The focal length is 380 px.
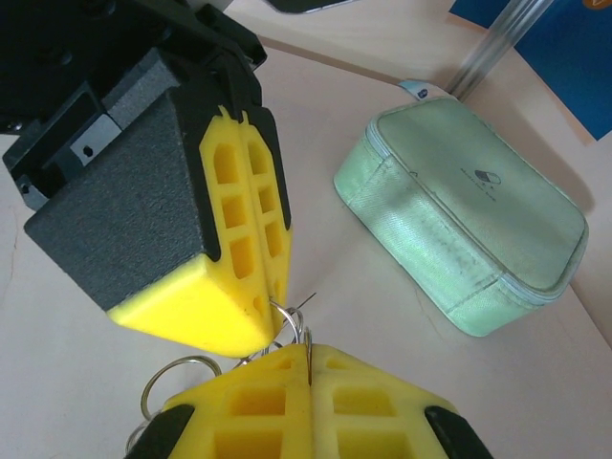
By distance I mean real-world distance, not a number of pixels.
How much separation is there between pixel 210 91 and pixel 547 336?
1.633ft

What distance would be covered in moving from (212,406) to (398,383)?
0.113ft

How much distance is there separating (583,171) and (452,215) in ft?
1.161

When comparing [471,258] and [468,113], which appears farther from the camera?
[468,113]

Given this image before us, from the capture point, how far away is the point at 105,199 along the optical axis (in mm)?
85

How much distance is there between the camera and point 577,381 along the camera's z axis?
420 mm

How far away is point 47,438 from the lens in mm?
214

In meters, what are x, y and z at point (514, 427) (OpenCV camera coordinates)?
(0.198, 0.186, 0.349)

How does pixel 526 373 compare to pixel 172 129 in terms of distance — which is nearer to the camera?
pixel 172 129

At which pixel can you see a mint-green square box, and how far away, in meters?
[464, 219], 0.359 meters

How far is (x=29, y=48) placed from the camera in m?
0.072

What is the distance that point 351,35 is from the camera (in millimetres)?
646

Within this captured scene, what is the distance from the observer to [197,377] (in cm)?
26.5

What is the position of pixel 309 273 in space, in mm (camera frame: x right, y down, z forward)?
(5, 41, 358)

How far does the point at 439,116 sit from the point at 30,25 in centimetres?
46.0

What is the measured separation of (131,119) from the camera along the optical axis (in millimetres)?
86

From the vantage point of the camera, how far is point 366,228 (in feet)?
1.388

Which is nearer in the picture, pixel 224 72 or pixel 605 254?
pixel 224 72
